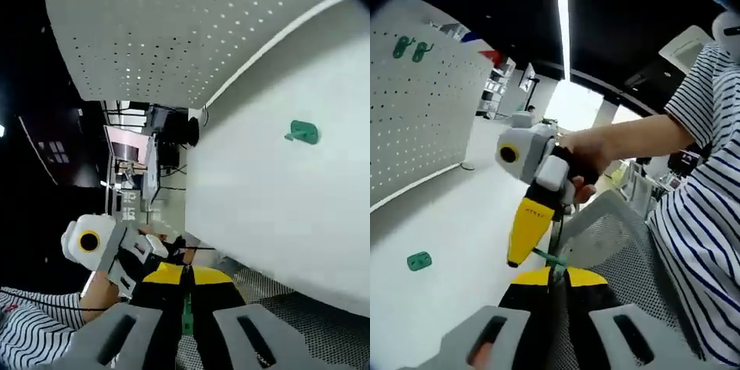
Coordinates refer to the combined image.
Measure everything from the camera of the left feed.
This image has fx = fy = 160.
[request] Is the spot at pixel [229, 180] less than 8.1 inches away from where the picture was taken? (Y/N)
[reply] N.
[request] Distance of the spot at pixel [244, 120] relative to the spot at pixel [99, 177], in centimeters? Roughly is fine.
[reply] 86 centimeters.
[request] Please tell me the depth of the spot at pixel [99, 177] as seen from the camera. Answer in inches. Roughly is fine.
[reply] 34 inches.
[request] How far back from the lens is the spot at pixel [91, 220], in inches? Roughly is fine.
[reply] 7 inches.
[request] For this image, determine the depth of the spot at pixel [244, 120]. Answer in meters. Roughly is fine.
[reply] 0.28 meters.
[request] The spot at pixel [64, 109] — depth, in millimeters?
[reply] 438 millimeters.
